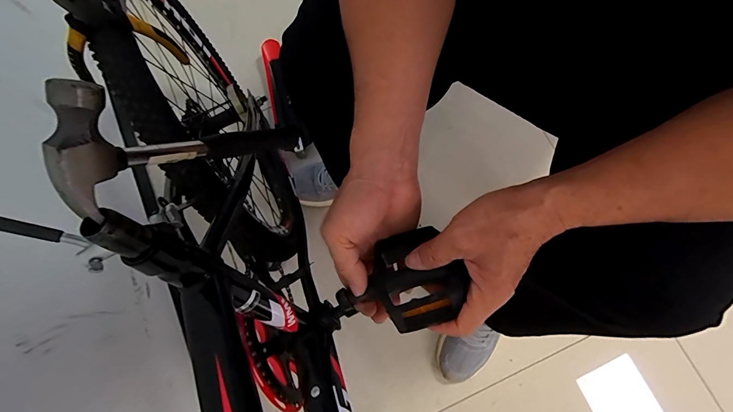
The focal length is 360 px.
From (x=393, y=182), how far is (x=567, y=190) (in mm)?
136

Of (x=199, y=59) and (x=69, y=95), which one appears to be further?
(x=199, y=59)

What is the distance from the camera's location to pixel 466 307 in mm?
296

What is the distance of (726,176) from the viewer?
23.6cm

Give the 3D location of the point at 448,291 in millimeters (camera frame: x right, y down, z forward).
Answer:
(70, 73, 306)

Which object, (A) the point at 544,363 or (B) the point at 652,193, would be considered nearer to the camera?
(B) the point at 652,193

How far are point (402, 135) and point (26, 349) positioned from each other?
0.502 meters

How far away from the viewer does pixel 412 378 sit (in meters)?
0.768

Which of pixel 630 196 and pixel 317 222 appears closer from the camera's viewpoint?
pixel 630 196

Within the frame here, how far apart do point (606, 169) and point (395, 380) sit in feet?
2.136

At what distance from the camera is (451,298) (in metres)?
0.307

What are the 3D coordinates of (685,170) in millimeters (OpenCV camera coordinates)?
(217, -24, 242)

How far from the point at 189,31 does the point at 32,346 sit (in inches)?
22.46

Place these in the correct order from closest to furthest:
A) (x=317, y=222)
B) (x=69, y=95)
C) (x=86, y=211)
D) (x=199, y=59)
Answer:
(x=69, y=95), (x=86, y=211), (x=199, y=59), (x=317, y=222)

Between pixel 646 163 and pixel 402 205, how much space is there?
0.183m

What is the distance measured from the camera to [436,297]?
12.10 inches

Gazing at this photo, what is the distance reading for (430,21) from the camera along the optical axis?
291 millimetres

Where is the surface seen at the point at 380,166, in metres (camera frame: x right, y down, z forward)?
(0.012, -0.034, 0.308)

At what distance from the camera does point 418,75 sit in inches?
11.89

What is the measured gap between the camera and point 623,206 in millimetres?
259

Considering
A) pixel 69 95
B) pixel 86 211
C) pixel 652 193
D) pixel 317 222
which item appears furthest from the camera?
pixel 317 222

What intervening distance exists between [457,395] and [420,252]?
0.572m

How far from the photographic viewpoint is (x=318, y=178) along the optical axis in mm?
792
